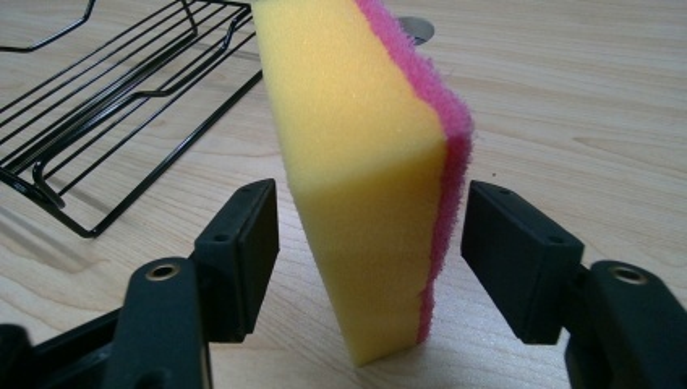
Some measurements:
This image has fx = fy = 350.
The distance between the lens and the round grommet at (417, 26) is 28.6 centimetres.
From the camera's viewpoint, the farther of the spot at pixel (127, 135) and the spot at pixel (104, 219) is the spot at pixel (127, 135).
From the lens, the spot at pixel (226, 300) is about 7.2 centimetres away.
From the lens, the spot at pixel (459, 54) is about 25.3 centimetres away.
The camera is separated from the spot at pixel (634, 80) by 21.4 centimetres.
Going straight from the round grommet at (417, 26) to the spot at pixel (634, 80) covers 15.4 centimetres.
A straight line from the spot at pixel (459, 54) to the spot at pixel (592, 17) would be 10.8 centimetres long.
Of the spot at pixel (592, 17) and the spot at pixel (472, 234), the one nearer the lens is the spot at pixel (472, 234).
